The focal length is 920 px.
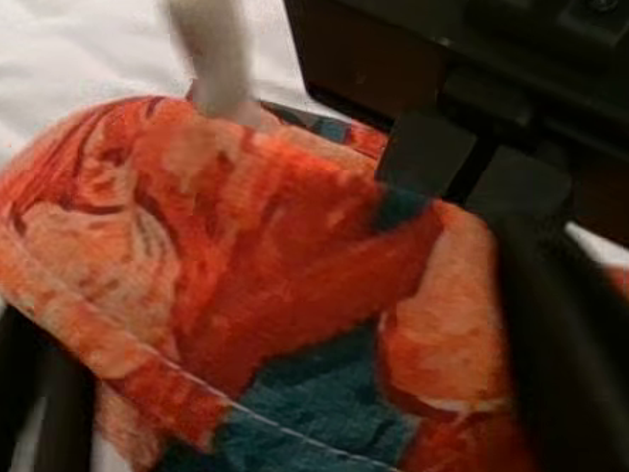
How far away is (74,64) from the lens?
506mm

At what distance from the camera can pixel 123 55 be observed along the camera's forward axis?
511 mm

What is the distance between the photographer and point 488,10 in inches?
7.04

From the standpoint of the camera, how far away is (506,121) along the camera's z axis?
18.0cm

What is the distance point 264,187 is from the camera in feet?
0.33

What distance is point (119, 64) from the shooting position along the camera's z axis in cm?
50.8

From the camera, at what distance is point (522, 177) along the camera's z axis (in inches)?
7.06
